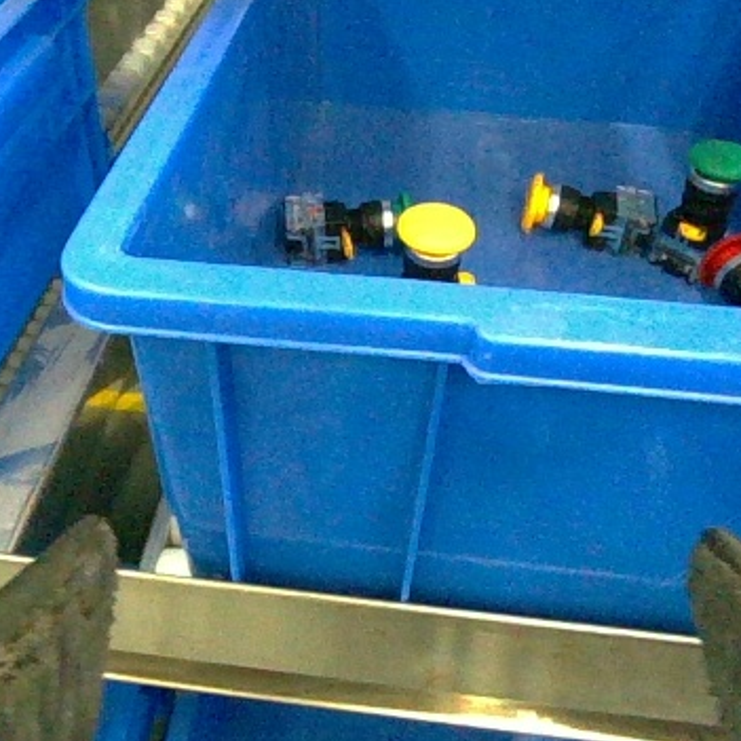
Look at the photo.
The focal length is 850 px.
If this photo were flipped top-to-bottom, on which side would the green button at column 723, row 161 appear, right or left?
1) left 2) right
2
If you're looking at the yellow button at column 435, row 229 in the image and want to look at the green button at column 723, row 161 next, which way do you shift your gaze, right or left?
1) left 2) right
2
